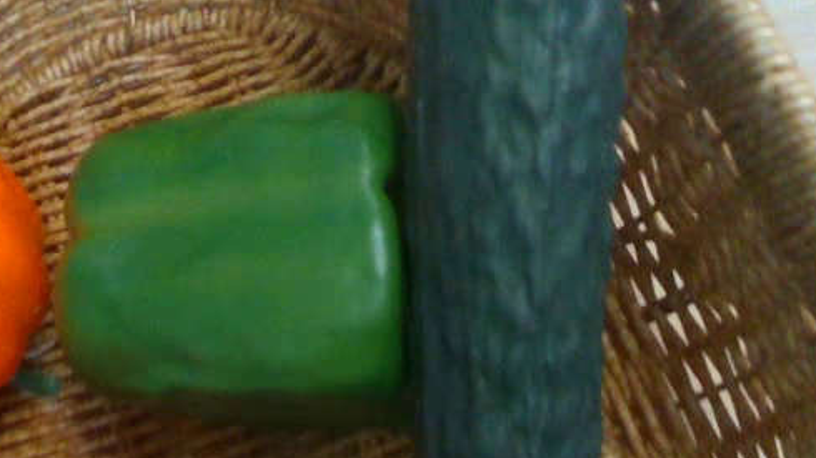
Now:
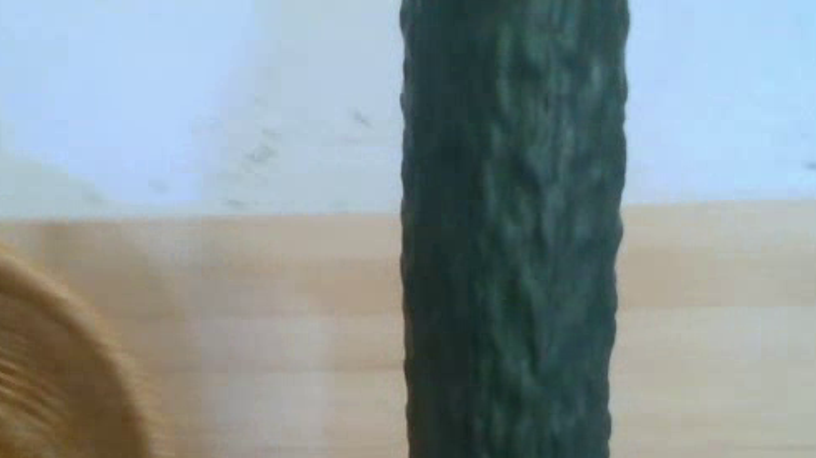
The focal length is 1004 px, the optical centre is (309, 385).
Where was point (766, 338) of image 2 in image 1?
out of view
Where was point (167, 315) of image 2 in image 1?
out of view
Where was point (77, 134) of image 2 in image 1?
out of view
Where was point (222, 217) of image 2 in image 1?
out of view
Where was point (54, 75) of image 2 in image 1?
out of view
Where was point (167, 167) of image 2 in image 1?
out of view
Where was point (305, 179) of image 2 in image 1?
out of view
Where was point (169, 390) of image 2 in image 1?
out of view
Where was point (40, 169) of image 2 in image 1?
out of view
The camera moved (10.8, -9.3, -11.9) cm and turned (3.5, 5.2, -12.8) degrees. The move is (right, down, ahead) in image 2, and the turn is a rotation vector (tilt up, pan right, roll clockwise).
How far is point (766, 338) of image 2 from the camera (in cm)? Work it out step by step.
In image 1: out of view, so can't triangulate
Estimated depth ≈ 36.5 cm
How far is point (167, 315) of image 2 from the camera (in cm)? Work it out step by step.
In image 1: out of view, so can't triangulate
Estimated depth ≈ 37.1 cm
